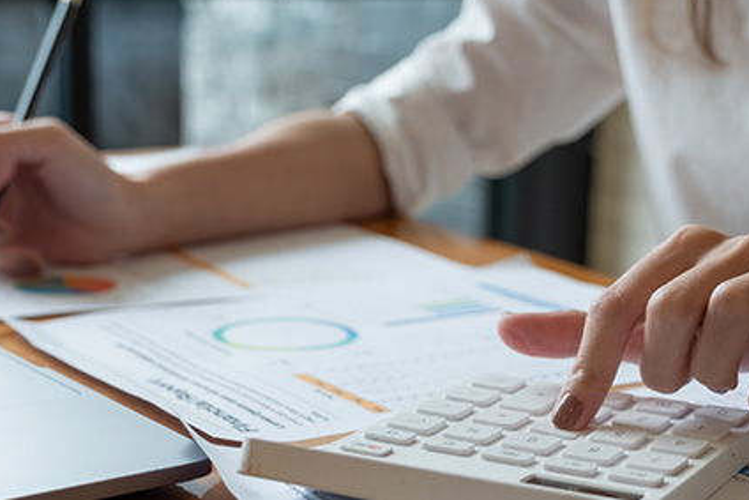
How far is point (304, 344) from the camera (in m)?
0.755
